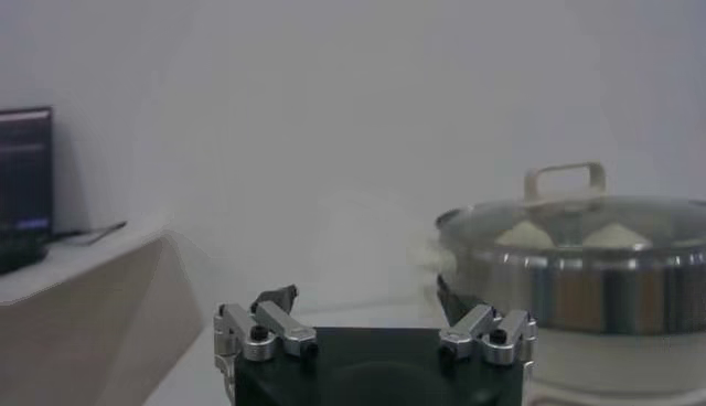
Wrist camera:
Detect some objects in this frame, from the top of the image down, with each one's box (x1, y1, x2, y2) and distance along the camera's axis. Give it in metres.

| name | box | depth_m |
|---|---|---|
| black laptop | [0, 107, 53, 273] | 0.673 |
| silver steamer pot | [437, 162, 706, 405] | 0.294 |
| black cable | [51, 222, 127, 246] | 0.675 |

